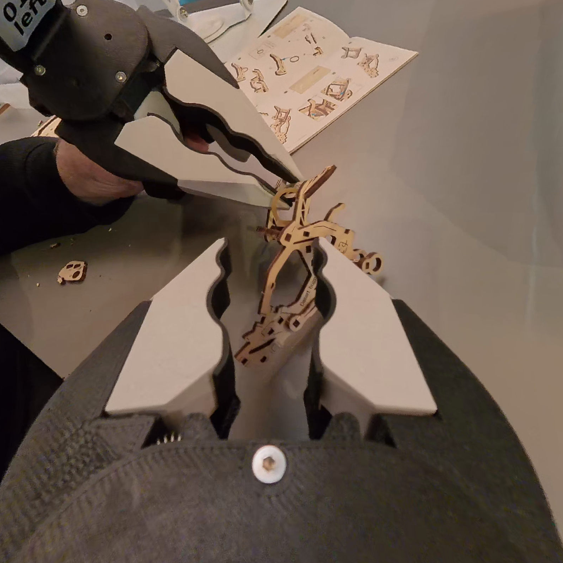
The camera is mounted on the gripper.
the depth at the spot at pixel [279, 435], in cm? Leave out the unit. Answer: 15.2
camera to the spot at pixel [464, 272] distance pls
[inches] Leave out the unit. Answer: 6.3
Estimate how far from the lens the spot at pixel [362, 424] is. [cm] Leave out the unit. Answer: 6.7
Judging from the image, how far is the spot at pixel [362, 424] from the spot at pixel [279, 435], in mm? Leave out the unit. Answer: 99
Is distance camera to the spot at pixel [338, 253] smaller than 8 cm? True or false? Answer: False.
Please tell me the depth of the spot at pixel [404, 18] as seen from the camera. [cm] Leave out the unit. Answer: 28.7
